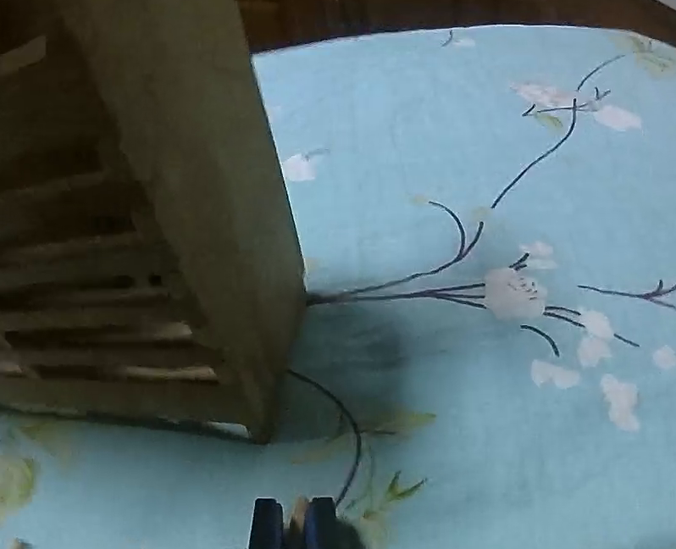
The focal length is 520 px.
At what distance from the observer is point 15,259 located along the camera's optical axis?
0.363ft

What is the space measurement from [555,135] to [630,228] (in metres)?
0.08

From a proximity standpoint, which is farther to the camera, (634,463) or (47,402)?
(47,402)

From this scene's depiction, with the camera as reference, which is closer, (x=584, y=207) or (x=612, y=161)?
(x=584, y=207)

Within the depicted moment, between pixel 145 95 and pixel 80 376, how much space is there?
0.10m

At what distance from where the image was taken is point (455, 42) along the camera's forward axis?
1.202 feet

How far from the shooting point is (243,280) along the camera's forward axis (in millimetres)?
132

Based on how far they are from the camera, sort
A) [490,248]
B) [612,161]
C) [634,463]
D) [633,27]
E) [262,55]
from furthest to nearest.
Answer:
[633,27], [262,55], [612,161], [490,248], [634,463]

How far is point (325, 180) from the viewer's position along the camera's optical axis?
243mm

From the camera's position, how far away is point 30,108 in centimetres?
7.9

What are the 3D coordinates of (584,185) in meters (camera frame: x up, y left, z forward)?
(0.043, -0.109, 0.213)

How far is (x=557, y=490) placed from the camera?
119 millimetres

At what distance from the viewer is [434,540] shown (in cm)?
11.5

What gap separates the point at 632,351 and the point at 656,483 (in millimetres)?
46

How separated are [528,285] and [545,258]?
0.02 m

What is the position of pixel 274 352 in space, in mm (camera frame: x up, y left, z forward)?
(-23, 18, 152)

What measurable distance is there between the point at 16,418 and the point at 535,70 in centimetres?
34.9

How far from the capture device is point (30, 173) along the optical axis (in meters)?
0.09

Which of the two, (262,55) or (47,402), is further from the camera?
(262,55)

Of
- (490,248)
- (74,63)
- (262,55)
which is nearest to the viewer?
(74,63)

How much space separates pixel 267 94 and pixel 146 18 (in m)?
0.27

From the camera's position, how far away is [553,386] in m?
0.14

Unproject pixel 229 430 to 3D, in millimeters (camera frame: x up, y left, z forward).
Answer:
(-47, 33, 150)
